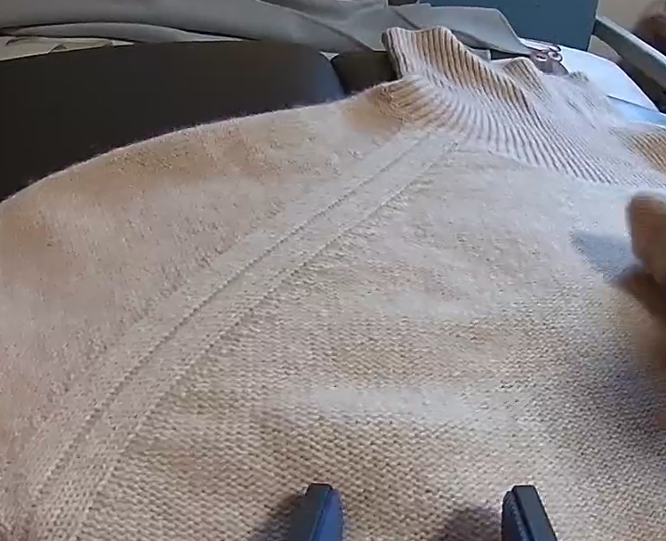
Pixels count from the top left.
<question>camera to the sweater at pixel x=273, y=302 distance pls
In cm, please.</question>
<answer>16.3</answer>
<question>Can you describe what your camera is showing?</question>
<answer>A pale, cream or pinkish knitted garment with a ribbed high neck is spread out in front of two dark gripper tips, with a dark padded surface and some grey fabric behind it.</answer>
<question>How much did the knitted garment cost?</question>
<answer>I can't tell its price from the photo.</answer>
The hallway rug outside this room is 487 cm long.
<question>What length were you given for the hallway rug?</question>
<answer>487 cm.</answer>
<question>Do you think the spot at pixel x=0, y=91 or the spot at pixel x=560, y=219 is closer to the camera?</question>
<answer>spot at pixel x=560, y=219</answer>
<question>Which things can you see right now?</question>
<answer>I can see a knitted sweater, two gripper tips, a dark padded surface, grey fabric and a blurry skin-toned shape at the right edge.</answer>
